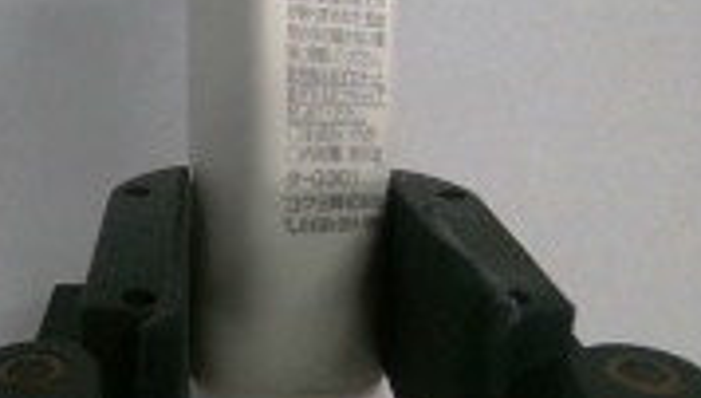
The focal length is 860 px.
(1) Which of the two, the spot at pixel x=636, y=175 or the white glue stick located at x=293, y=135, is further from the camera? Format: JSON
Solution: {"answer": "spot at pixel x=636, y=175"}
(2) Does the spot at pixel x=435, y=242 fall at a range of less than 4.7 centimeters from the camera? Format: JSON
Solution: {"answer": false}
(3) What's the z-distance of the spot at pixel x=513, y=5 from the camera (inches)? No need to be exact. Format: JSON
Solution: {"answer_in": 7}
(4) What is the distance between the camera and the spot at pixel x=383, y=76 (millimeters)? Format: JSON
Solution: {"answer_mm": 100}
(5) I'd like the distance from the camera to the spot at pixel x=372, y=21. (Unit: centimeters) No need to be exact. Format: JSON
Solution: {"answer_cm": 10}
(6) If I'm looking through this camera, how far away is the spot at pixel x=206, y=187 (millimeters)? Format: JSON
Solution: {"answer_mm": 96}
